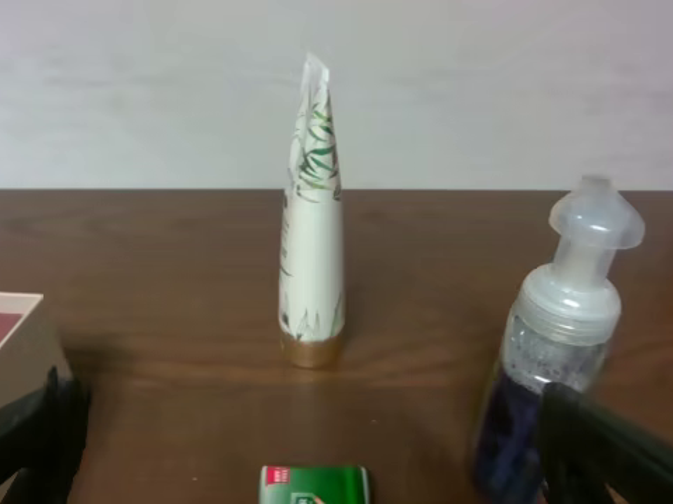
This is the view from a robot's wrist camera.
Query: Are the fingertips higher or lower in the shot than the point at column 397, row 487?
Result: higher
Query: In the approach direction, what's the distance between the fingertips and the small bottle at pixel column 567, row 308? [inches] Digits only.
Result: 3.8
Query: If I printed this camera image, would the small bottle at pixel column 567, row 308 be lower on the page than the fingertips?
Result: no
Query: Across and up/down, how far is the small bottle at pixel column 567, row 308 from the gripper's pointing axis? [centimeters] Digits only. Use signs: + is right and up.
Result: 11.2, -3.4
